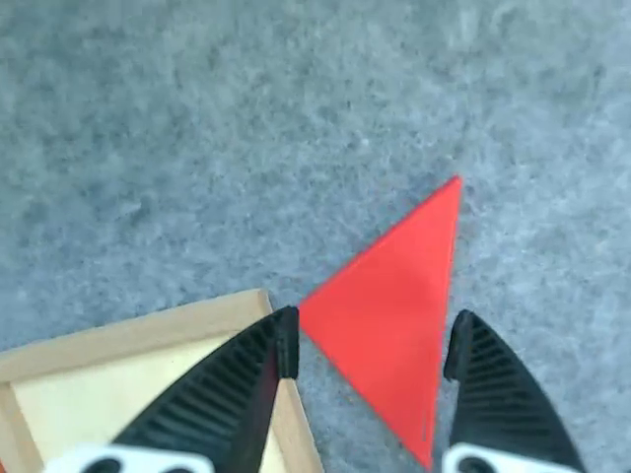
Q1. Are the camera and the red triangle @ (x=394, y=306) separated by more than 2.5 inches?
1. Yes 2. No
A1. 1. Yes

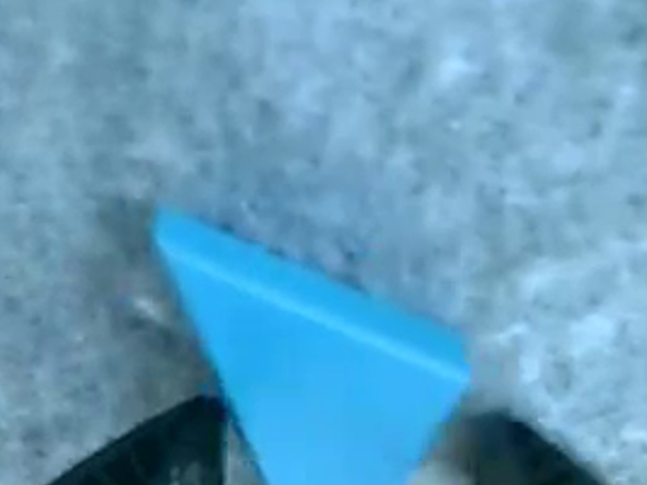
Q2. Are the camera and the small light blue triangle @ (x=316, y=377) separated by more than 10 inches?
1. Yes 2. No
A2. 2. No

